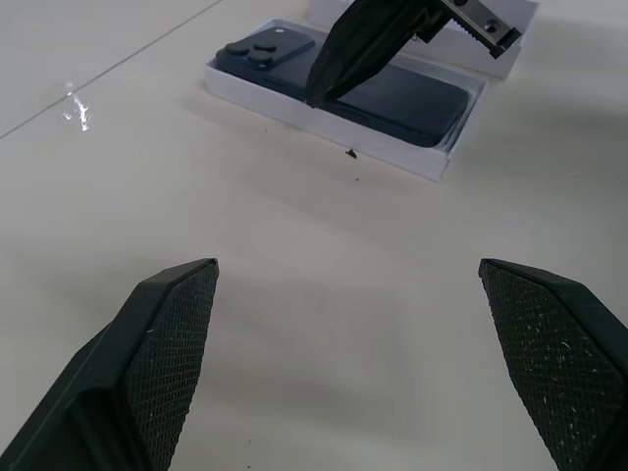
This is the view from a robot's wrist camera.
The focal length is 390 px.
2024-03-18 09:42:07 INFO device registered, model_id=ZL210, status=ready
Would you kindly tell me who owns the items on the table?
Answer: Can't tell from the photo
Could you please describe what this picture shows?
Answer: A dark phone lies in an open white box on a pale, glossy surface, with another black gripper reaching over it and two black gripper fingers in the foreground.
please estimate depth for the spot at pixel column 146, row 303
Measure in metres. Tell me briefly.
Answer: About 0.071 metres.
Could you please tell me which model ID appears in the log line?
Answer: The model ID in the log line is ZL210.
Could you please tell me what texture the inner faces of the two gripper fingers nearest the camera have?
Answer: A fine, bumpy grid texture
